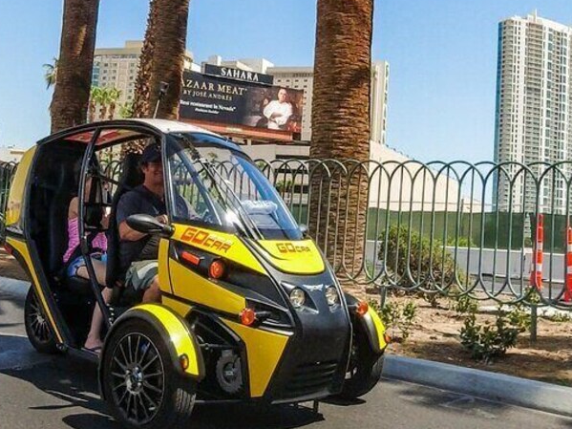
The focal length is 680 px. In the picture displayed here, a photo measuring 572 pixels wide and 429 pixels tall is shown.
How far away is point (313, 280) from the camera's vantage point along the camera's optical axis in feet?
13.0

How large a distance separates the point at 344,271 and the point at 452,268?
125 cm

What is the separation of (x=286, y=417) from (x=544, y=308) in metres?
4.44

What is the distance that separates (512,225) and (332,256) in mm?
2105

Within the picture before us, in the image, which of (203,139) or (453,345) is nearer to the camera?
(203,139)

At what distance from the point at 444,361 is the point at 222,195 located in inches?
117

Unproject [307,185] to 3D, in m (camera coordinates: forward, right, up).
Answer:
(8.52, 0.26, 0.36)

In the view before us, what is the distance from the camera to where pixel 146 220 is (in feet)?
13.3

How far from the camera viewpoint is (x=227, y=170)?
4539 mm

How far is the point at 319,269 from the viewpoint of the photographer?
13.4 feet

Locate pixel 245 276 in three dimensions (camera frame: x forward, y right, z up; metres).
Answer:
(3.84, -0.23, -0.35)

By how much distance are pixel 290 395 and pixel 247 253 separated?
0.83 metres

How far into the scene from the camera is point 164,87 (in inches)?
236

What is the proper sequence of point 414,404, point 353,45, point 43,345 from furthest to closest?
point 353,45 > point 43,345 > point 414,404

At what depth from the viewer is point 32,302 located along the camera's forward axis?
5.99 metres

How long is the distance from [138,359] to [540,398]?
3009 mm

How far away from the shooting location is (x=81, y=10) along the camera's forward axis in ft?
47.9

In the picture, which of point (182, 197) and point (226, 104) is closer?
point (182, 197)

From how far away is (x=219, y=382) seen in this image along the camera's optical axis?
3896mm

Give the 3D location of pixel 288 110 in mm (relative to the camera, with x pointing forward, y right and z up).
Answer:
(64005, 269, 9794)

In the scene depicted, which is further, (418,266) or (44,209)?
(418,266)

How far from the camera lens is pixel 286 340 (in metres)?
3.66

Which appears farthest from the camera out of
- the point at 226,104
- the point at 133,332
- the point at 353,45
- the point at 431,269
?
the point at 226,104
